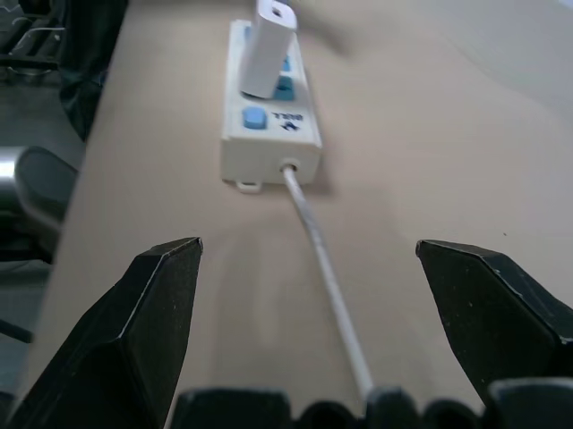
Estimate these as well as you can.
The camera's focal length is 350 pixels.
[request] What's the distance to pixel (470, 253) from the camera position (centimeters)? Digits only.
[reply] 7.8
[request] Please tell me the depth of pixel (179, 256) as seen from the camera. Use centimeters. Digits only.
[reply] 8.2
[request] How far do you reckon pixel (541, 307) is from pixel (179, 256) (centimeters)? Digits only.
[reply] 7.3
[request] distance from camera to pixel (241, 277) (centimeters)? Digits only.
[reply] 17.4
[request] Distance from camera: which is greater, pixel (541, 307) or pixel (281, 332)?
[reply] pixel (281, 332)
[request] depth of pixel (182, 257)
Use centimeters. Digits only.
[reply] 8.4
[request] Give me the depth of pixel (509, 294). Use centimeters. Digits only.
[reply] 6.6
